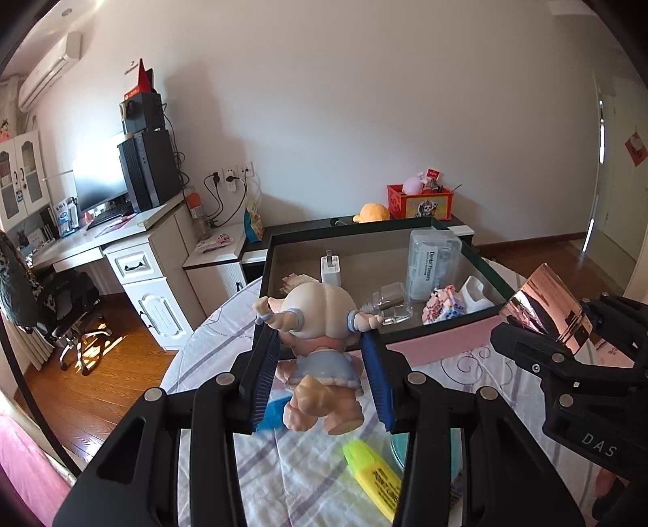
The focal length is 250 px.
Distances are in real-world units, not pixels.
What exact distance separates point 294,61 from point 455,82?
3.139ft

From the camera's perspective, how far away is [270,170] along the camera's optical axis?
4.140 feet

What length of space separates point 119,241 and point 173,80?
0.93 m

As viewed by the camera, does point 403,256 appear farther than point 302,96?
No

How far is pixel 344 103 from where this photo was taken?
1106mm

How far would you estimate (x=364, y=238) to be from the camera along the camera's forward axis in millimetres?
407

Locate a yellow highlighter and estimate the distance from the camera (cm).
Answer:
[377, 473], 13.0 cm

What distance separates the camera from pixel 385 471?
128 mm

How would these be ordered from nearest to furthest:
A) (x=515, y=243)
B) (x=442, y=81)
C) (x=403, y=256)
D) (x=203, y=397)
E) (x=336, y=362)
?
1. (x=203, y=397)
2. (x=336, y=362)
3. (x=403, y=256)
4. (x=442, y=81)
5. (x=515, y=243)

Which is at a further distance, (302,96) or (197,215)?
(197,215)

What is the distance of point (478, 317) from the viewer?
20.4 cm

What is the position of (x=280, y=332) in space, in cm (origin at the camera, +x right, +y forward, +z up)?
(-1.8, 11.2, -3.0)

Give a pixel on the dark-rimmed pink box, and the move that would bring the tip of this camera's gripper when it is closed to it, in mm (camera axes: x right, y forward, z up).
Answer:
[364,230], offset (76, 271, 94)

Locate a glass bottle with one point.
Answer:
(391, 302)

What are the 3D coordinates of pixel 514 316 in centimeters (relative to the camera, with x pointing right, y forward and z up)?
(10.6, 10.2, -2.7)

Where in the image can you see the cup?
(546, 303)

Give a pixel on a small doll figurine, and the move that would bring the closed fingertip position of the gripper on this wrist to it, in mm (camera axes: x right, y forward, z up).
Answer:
(320, 308), offset (1, -19, 16)

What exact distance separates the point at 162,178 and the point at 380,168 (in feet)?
3.79

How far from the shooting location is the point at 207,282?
1.13 metres

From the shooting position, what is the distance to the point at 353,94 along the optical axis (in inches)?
42.58

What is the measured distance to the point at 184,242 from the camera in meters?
1.11

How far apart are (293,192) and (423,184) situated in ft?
2.34
